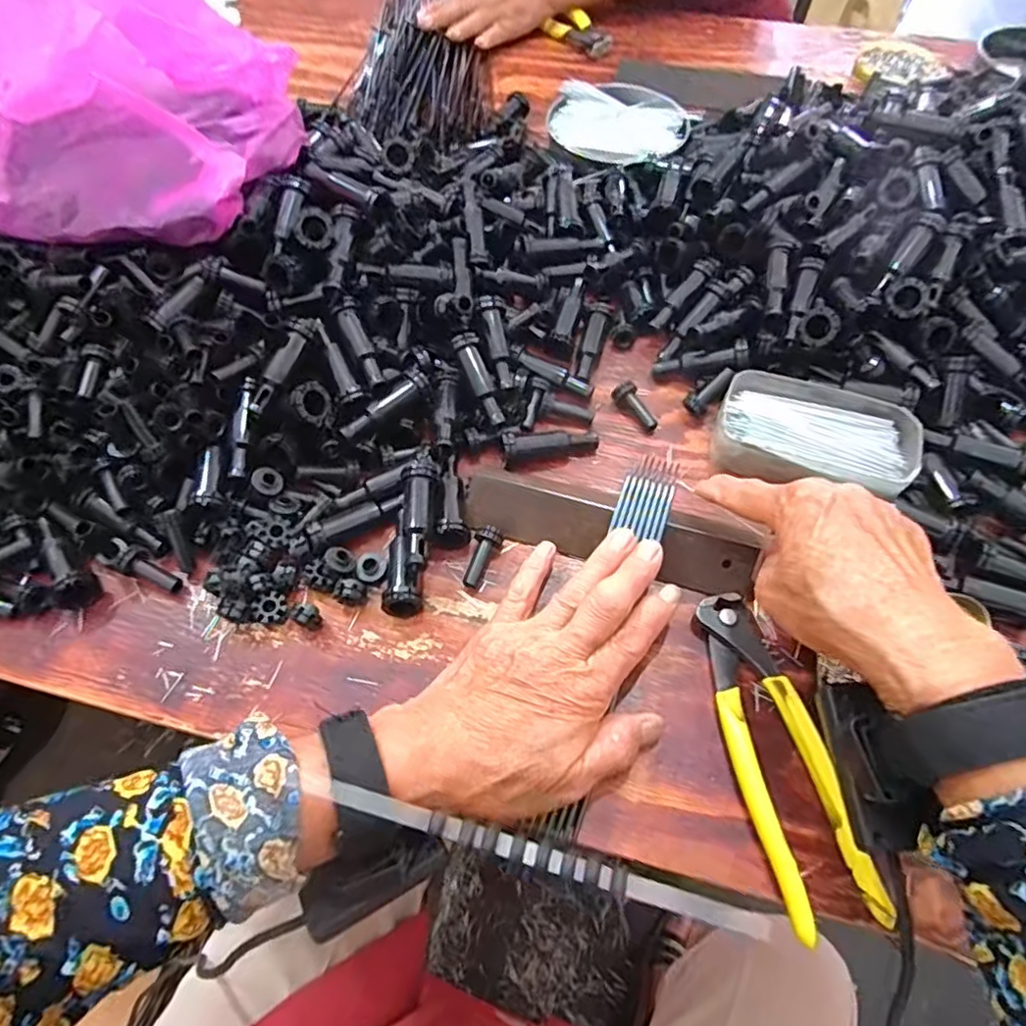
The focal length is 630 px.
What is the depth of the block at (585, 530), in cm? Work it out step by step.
Opposite edges: (466, 488), (756, 570)
Physical span parallel to the image plane: about 18.4 cm
Span in the image = sqrt((756 - 466)^2 + (570 - 488)^2) = 301 px
Depth = focal length * physical span / span in the image = 630 * 18.4 / 301 = 38.5 cm
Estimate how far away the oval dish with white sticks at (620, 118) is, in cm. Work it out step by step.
Opposite edges: (548, 113), (689, 135)
Physical span parallel to the image plane: about 13.6 cm
Span in the image = sqrt((689 - 548)^2 + (135 - 113)^2) = 143 px
Depth = focal length * physical span / span in the image = 630 * 13.6 / 143 = 59.9 cm
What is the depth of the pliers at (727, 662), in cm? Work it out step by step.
Opposite edges: (733, 594), (875, 922)
Physical span parallel to the image plane: about 18.7 cm
Span in the image = sqrt((875 - 733)^2 + (922 - 594)^2) = 357 px
Depth = focal length * physical span / span in the image = 630 * 18.7 / 357 = 33.0 cm
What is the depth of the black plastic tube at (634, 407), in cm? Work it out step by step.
Opposite edges: (619, 383), (651, 434)
Physical span parallel to the image plane: about 4.2 cm
Span in the image = sqrt((651 - 619)^2 + (434 - 383)^2) = 60 px
Depth = focal length * physical span / span in the image = 630 * 4.2 / 60 = 44.1 cm
